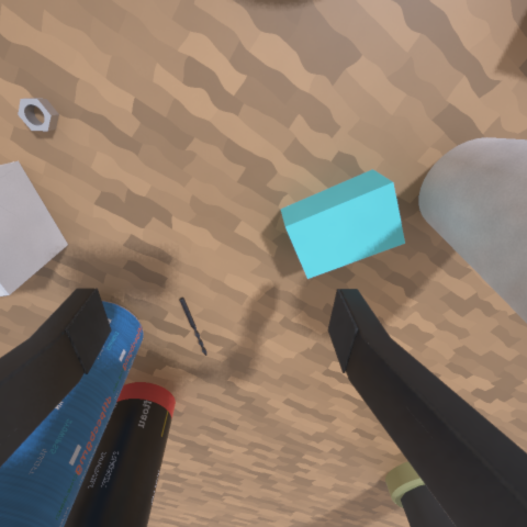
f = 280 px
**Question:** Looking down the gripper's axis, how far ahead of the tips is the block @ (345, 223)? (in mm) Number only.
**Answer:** 33

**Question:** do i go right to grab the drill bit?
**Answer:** nope

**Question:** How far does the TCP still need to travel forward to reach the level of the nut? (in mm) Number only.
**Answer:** 56

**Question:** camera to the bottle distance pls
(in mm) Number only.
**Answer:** 189

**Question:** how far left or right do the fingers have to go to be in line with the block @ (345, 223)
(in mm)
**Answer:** right: 60

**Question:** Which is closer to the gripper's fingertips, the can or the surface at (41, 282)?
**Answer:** can

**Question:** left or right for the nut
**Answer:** left

